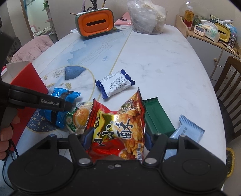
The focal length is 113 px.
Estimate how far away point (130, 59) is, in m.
0.341
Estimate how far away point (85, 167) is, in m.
0.052
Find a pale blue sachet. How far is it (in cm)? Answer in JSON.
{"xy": [188, 131], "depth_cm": 16.1}
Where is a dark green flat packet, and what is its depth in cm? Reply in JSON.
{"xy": [156, 117], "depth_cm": 19.8}
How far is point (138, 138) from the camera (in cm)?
11.3
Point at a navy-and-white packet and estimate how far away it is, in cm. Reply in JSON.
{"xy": [115, 83], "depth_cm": 25.4}
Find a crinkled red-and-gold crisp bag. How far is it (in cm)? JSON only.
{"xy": [119, 126], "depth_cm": 11.7}
